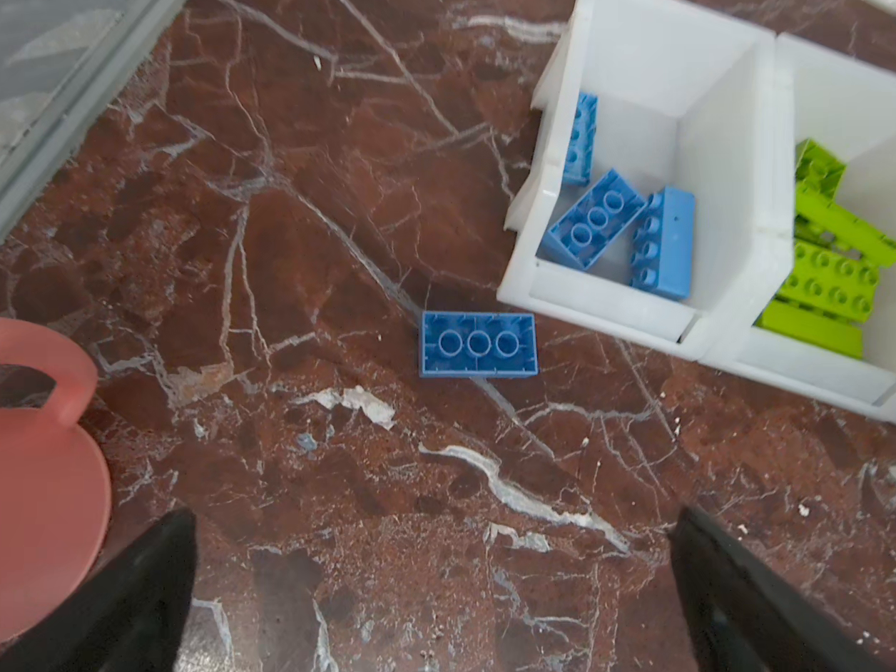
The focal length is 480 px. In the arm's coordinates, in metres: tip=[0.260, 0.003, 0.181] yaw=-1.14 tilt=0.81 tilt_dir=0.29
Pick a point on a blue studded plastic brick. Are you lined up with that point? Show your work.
Blue studded plastic brick: pixel (470, 343)
Where the gripper would land if lowered vertically: (379, 482)
Gap right in the picture: about 0.049 m
Gap up in the picture: about 0.068 m
Picture right, in the arm's axes = (cos(yaw), sin(yaw)) = (cos(-1.14), sin(-1.14)) = (0.418, -0.909)
Picture up, in the arm's axes = (-sin(yaw), cos(yaw)) = (0.909, 0.418)
Move = gap right * picture right + gap up * picture up = 0.049 * (0.418, -0.909) + 0.068 * (0.909, 0.418) = (0.082, -0.016) m
Goal = tip + move = (0.260, 0.003) + (0.082, -0.016) = (0.342, -0.013) m
Distance to move = sqrt(0.082^2 + (-0.016)^2) = 0.084 m
Lined up (within 0.02 m)? 0.084 >= 0.02, so no
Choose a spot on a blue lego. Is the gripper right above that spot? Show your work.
Blue lego: pixel (585, 158)
Where the gripper would land if lowered vertically: (379, 482)
Gap right in the picture: about 0.130 m
Gap up in the picture: about 0.184 m
Picture right, in the arm's axes = (cos(yaw), sin(yaw)) = (cos(-1.14), sin(-1.14)) = (0.418, -0.909)
Picture up, in the arm's axes = (-sin(yaw), cos(yaw)) = (0.909, 0.418)
Move = gap right * picture right + gap up * picture up = 0.130 * (0.418, -0.909) + 0.184 * (0.909, 0.418) = (0.222, -0.041) m
Goal = tip + move = (0.260, 0.003) + (0.222, -0.041) = (0.482, -0.038) m
Distance to move = sqrt(0.222^2 + (-0.041)^2) = 0.226 m
Lined up (within 0.02 m)? 0.226 >= 0.02, so no
